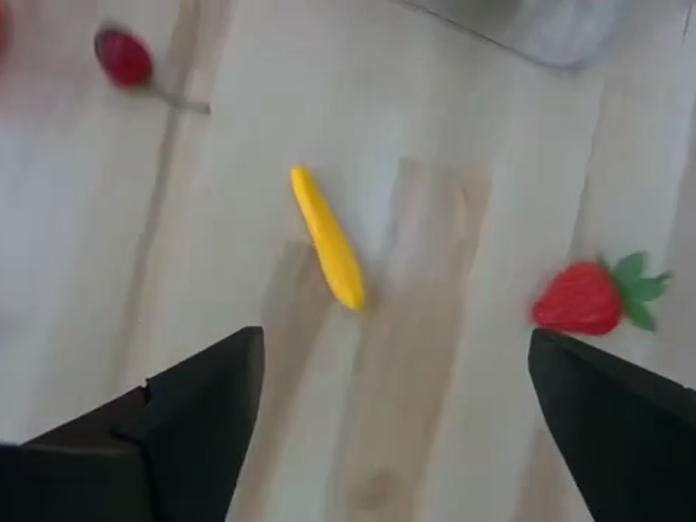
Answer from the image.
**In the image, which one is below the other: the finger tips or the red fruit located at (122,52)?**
The finger tips

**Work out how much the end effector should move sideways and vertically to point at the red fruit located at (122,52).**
Left by 0.105 meters, up by 0.072 meters

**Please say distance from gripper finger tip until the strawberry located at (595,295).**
Around 0.120 meters

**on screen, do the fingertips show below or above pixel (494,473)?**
Above

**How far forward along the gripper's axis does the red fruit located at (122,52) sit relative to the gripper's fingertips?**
Around 0.110 meters

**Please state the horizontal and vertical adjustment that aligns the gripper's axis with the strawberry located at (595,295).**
Right by 0.087 meters, down by 0.021 meters

